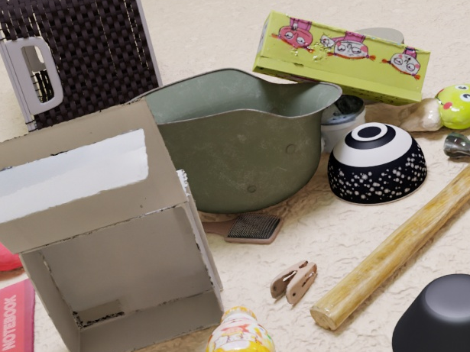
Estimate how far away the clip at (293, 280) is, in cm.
72.5
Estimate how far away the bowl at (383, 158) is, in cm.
85.3
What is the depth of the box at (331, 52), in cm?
94.8
